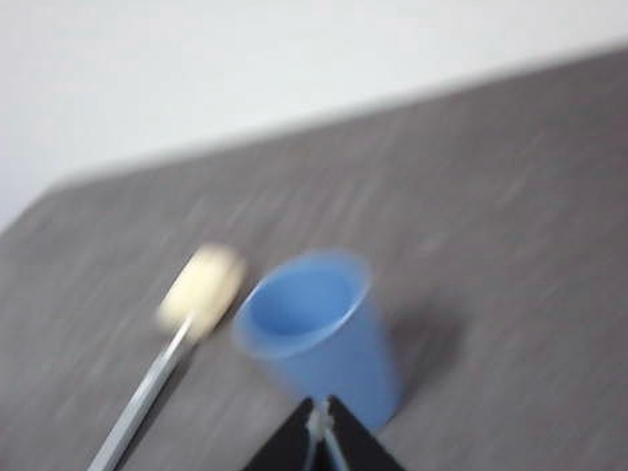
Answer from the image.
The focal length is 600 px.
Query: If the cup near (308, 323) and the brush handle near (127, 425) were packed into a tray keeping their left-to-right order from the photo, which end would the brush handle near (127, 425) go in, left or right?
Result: Left.
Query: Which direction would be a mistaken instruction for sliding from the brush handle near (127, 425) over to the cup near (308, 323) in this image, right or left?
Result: Left.
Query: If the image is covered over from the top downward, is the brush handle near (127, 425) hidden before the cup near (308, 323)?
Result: No.
